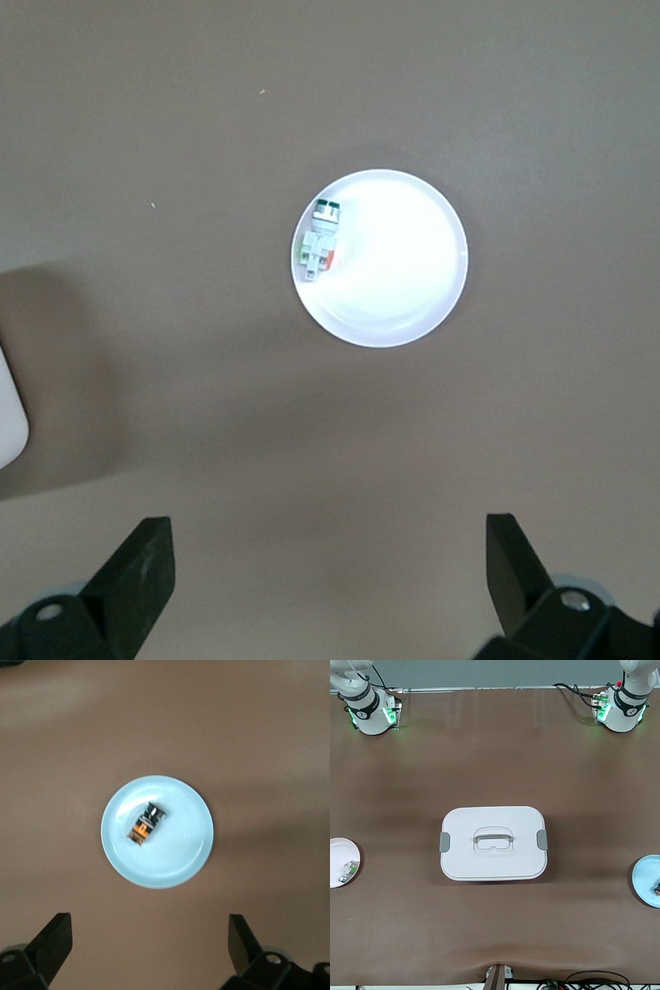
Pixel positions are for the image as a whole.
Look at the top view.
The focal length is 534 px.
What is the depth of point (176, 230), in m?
0.58
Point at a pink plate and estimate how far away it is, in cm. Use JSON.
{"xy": [401, 284], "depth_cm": 57.6}
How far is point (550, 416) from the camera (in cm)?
59.7
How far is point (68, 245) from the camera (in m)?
0.59
